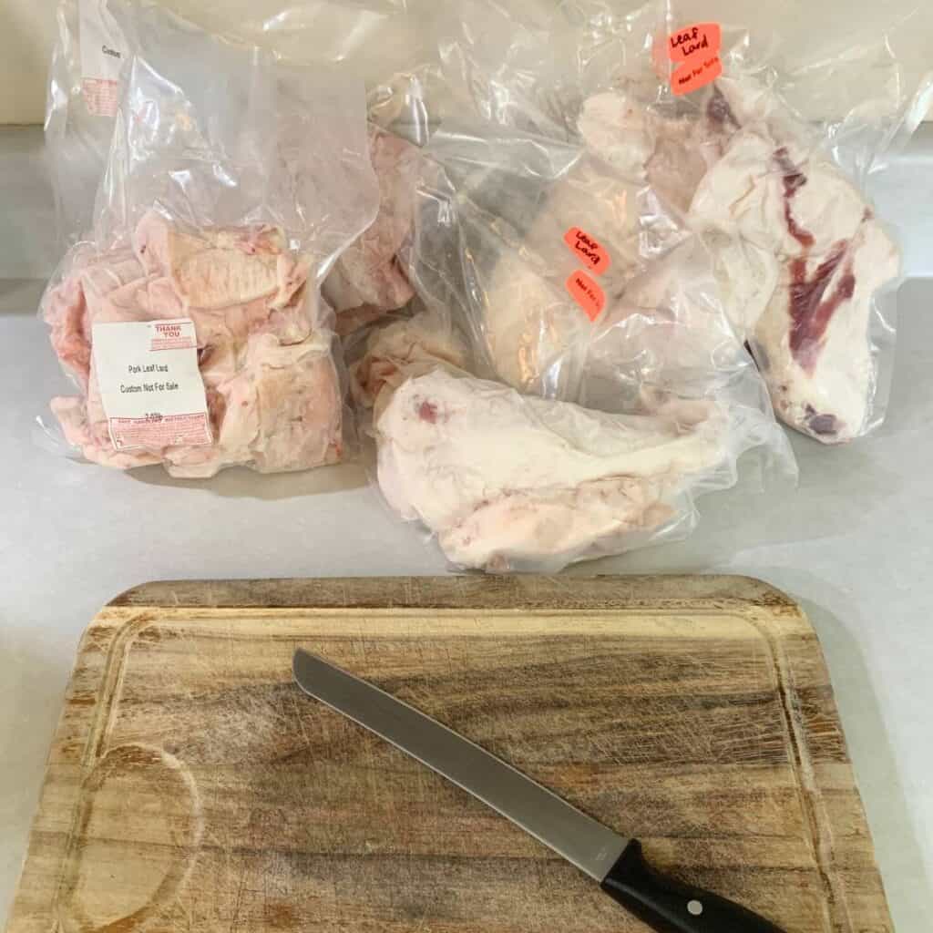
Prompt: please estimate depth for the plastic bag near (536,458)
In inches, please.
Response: 32.5 in

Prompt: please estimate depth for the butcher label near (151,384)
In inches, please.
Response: 33.1 in

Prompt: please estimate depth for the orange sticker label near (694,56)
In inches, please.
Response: 33.3 in

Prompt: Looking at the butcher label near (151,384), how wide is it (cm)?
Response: 6.5 cm

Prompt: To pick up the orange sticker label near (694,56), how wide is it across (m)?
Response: 0.036 m

